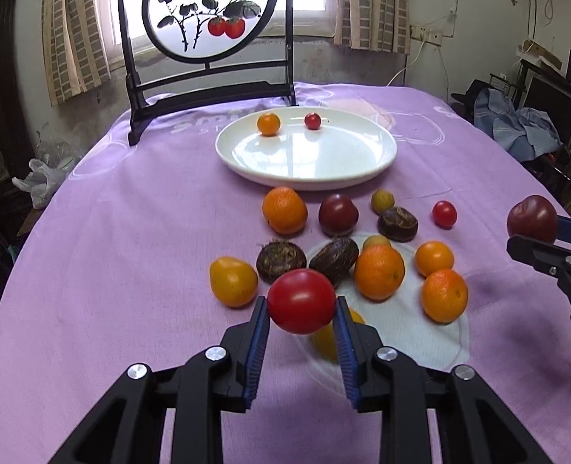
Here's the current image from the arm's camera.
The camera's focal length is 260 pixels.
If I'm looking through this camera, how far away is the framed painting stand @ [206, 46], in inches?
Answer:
The framed painting stand @ [206, 46] appears at a camera distance of 16.2 in.
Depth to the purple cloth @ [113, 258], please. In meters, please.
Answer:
The purple cloth @ [113, 258] lies at roughly 0.237 m from the camera.
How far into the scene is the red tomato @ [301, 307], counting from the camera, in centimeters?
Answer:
In this image, the depth of the red tomato @ [301, 307] is roughly 10.3 cm.
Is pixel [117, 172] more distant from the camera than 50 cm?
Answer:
no
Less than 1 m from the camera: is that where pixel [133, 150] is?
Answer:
yes
